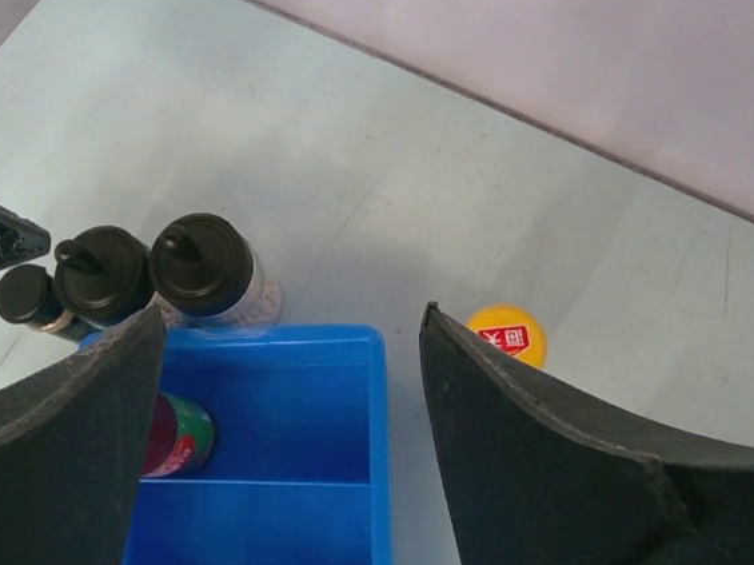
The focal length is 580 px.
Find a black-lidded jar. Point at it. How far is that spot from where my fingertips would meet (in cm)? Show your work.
Where the fingertips would meet: pixel (289, 324), depth ≈ 14.9 cm
Black-lidded jar: pixel (104, 286), depth ≈ 35.9 cm
Ahead = object depth − fingertip depth = 35.9 − 14.9 = 21.0 cm
Right of the fingertips ≈ -11.8 cm
Down from the fingertips ≈ 0.0 cm
Total distance = √(ahead² + right² + down²) = √(21.0² + (-11.8)² + 0.0²) = 24.1 cm
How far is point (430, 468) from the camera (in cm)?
39.1
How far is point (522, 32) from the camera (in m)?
0.397
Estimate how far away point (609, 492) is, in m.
0.062
